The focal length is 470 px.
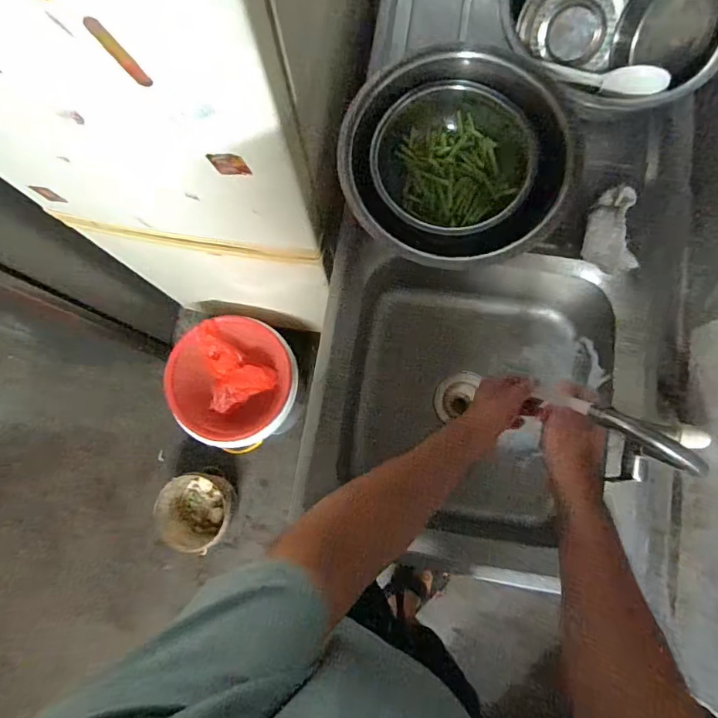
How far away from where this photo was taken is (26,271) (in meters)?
1.172

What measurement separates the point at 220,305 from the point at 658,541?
1225 millimetres

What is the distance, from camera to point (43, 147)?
2.148 ft

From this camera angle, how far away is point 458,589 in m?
1.357

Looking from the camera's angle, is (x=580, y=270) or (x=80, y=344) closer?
(x=580, y=270)

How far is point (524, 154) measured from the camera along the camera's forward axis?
2.305ft

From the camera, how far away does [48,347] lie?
4.713 ft

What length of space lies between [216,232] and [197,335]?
0.399m

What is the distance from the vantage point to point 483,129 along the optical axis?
2.481 feet

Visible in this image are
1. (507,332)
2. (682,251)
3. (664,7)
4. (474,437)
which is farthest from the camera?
(507,332)

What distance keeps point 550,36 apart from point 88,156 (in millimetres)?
707

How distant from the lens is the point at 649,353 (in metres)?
0.710

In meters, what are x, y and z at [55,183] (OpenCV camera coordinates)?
(-0.475, -0.275, 0.730)

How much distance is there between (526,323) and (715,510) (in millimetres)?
404

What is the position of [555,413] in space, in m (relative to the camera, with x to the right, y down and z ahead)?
(0.220, 0.061, 0.523)

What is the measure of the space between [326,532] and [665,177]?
0.803 metres

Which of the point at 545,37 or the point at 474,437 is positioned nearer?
the point at 474,437

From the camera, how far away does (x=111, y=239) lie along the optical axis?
42.26 inches

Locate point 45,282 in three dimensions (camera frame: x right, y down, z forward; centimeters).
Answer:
(-82.2, -20.2, 122.6)

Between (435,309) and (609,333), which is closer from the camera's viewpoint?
(609,333)

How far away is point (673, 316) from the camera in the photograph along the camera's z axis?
0.707 m

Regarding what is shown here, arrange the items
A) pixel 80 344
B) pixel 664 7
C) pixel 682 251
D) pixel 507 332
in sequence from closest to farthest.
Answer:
pixel 664 7 < pixel 682 251 < pixel 507 332 < pixel 80 344

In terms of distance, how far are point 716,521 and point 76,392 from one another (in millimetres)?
1765
